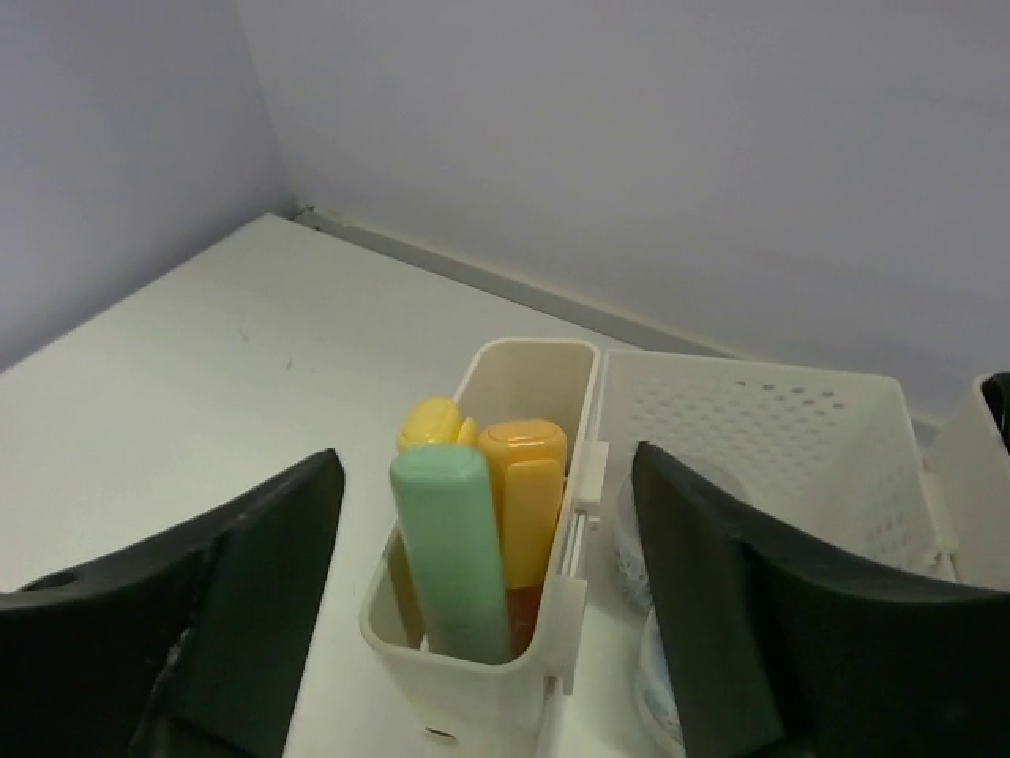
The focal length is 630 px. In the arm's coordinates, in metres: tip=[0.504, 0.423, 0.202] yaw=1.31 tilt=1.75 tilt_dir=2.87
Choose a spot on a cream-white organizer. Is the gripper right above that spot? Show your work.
Cream-white organizer: pixel (818, 442)
Spot straight below the gripper: (486, 466)
Gap right in the image ≈ 0.141 m
Gap up in the image ≈ 0.097 m
Image right, in the arm's axes = (cos(yaw), sin(yaw)) = (cos(1.31), sin(1.31)) = (0.258, 0.966)
Image up, in the arm's axes = (-sin(yaw), cos(yaw)) = (-0.966, 0.258)
Move = gap right × image right + gap up × image up = 0.141 × (0.258, 0.966) + 0.097 × (-0.966, 0.258) = (-0.057, 0.161) m
Target = tip + move = (0.504, 0.423) + (-0.057, 0.161) = (0.447, 0.584) m
Length of the move = √((-0.057)² + 0.161²) = 0.171 m
Lined up (within 0.02 m)? 0.171 ≥ 0.02, so no
